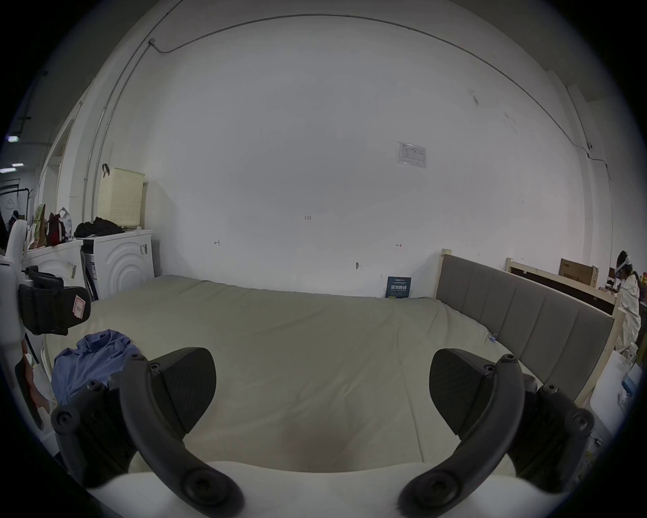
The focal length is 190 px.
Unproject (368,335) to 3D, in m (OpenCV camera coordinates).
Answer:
(0.179, 0.303, 0.716)

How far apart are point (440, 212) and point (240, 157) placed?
1.436 m

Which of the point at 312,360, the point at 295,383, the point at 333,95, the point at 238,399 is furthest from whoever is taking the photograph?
the point at 333,95

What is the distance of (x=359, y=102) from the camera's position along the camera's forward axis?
3.372ft

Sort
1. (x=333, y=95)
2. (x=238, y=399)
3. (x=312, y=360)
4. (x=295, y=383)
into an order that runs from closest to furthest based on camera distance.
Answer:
(x=238, y=399) → (x=295, y=383) → (x=312, y=360) → (x=333, y=95)

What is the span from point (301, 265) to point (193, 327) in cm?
76.1

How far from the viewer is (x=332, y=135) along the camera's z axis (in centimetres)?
108.5

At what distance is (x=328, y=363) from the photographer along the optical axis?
0.543 m

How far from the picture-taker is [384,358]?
1.872 ft

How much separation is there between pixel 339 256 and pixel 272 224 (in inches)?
18.81

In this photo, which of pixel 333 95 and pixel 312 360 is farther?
pixel 333 95

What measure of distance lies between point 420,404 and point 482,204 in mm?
1510

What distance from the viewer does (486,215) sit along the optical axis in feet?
3.773

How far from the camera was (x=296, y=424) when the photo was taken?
0.320m

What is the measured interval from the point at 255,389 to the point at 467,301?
1030 mm

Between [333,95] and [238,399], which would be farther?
[333,95]

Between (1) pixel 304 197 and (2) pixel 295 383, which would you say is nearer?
(2) pixel 295 383

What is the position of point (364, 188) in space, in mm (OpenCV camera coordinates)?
(261, -455, 1149)

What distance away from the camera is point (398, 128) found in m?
1.062

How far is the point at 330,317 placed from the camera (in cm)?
85.4

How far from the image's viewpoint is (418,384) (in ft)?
1.444

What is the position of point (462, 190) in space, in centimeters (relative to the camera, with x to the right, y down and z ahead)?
(104.2, -51.9, 112.5)

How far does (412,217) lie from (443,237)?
285 mm
